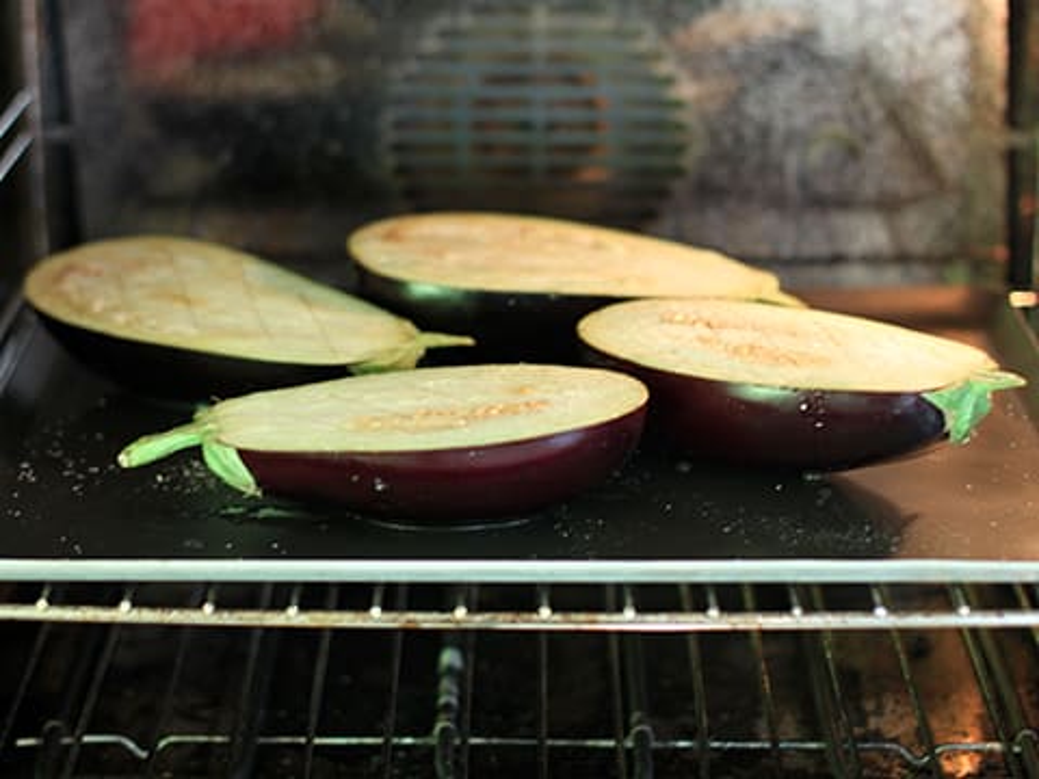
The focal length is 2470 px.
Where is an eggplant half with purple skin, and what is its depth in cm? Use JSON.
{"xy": [423, 438], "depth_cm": 99.2}
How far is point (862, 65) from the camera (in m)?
1.275
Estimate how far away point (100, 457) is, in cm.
109.7
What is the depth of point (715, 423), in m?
1.040
